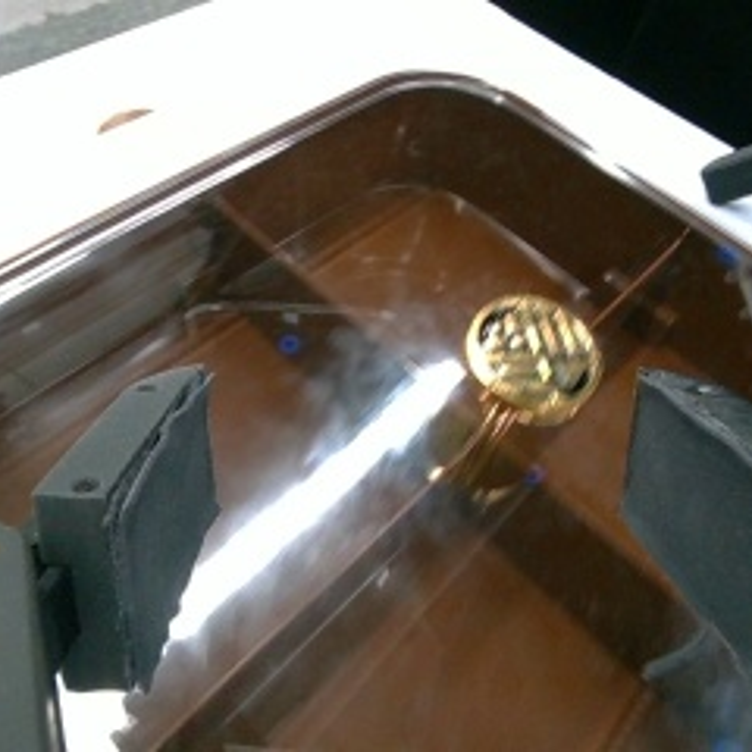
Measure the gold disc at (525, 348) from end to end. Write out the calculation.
True span ≈ 3.4 cm
Edge pixels: (480, 308), (585, 402)
Apparent span = √((585 − 480)² + (402 − 308)²) = 141 px
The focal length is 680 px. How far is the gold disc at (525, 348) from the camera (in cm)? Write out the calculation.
Depth = focal length × true span ÷ apparent span = 680 × 3.4 ÷ 141 = 16.4 cm
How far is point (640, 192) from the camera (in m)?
0.256
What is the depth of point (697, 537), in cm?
8.6
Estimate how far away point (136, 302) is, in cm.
23.7
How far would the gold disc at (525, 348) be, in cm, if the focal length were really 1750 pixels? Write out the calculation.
Depth = focal length × true span ÷ apparent span = 1750 × 3.4 ÷ 141 = 42.2 cm
